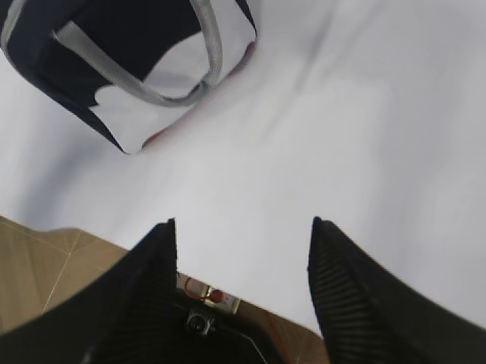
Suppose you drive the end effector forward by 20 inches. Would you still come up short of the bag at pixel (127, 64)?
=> No.
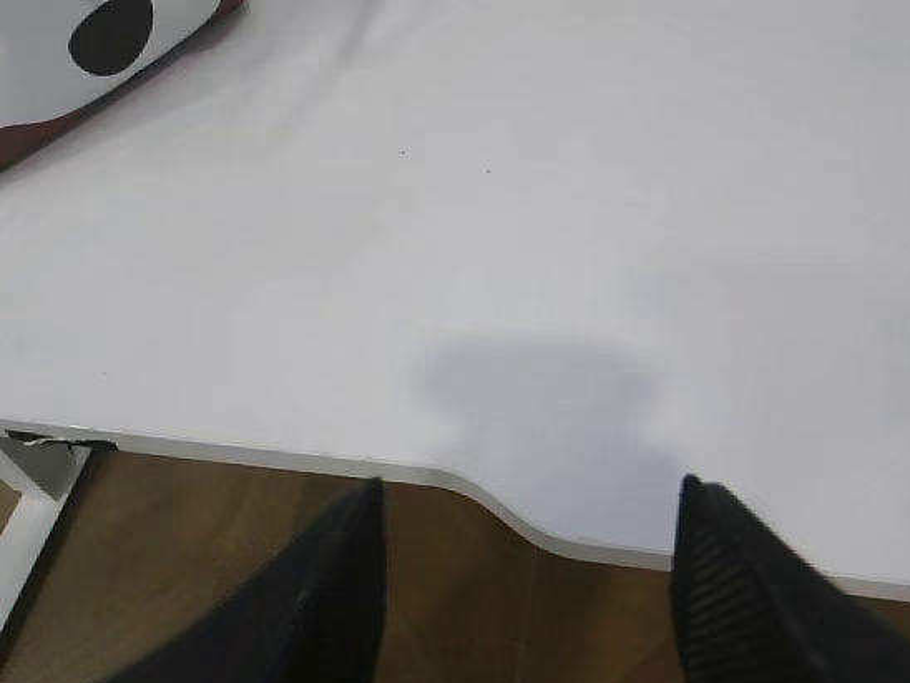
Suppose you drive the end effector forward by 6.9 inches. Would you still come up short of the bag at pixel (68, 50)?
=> Yes.
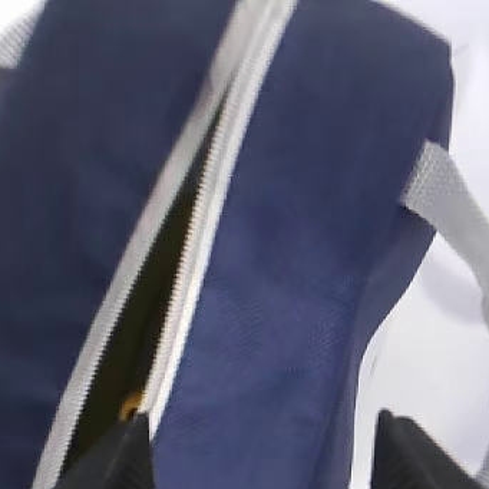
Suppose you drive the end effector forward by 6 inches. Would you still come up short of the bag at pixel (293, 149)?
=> No.
